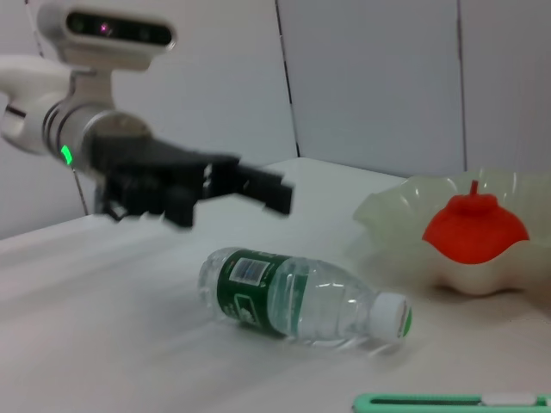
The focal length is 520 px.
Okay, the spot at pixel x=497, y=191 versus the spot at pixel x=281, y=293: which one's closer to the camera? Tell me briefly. The spot at pixel x=281, y=293 is in front.
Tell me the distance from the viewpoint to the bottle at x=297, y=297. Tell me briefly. About 382 millimetres from the camera.
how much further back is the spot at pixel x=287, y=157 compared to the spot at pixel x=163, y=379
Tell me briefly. My estimate is 662 millimetres.
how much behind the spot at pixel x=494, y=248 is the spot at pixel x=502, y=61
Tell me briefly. 182 millimetres behind.
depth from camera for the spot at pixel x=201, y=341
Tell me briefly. Around 432 millimetres.
